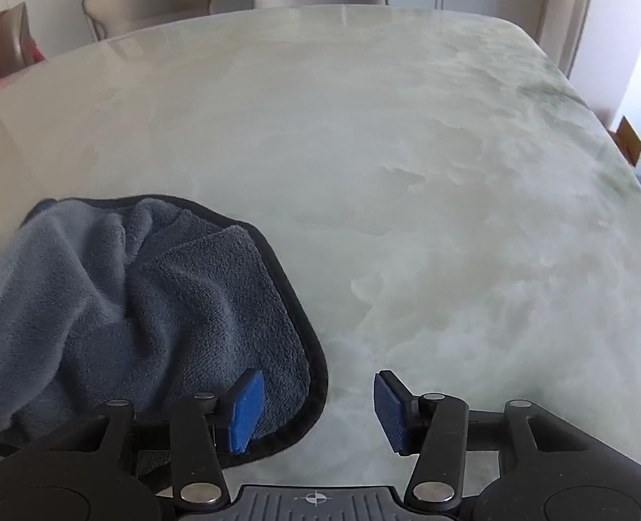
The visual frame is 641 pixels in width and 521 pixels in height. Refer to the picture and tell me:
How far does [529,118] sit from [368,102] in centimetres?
15.8

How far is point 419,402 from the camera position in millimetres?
99

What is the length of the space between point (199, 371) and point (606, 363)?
9.01 inches

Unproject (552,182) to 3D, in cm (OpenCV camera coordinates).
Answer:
(18.3, -6.5, 26.9)

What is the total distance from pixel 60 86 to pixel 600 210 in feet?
2.236

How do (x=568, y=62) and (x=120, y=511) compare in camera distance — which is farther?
(x=568, y=62)

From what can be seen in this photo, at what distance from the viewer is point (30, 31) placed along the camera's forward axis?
1086 mm

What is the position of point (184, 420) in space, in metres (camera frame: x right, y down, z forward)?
(-0.032, 0.037, 0.082)

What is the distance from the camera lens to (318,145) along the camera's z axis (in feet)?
0.984

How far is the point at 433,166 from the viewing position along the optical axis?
0.280 metres

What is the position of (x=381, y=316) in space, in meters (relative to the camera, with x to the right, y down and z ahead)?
(0.033, 0.030, 0.209)

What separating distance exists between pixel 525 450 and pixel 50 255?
22.1 centimetres

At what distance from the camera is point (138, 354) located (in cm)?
18.7

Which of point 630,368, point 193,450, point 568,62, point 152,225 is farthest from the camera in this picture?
point 568,62

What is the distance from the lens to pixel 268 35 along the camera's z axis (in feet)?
1.489

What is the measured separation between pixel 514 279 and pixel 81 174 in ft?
1.188

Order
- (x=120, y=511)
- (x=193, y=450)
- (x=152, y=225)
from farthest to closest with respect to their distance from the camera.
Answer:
(x=152, y=225) → (x=193, y=450) → (x=120, y=511)

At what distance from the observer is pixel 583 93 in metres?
1.012

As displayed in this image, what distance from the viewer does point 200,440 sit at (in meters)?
0.072

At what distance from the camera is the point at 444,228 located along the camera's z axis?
0.801 feet

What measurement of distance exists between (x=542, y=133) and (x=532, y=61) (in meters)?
0.183

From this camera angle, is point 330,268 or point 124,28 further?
point 124,28

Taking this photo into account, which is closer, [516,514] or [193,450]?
[516,514]
